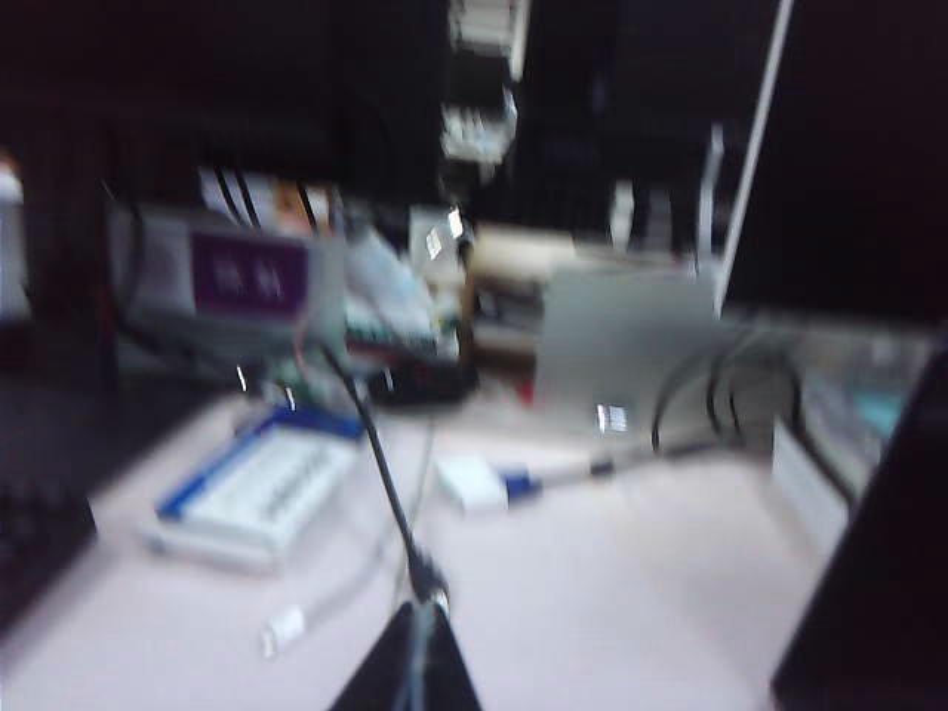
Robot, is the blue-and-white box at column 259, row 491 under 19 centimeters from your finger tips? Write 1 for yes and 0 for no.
0
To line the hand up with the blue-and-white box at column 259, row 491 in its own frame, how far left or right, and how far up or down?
left by 15.6 centimeters and down by 23.9 centimeters
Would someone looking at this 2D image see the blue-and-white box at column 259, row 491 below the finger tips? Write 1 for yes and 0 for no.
0
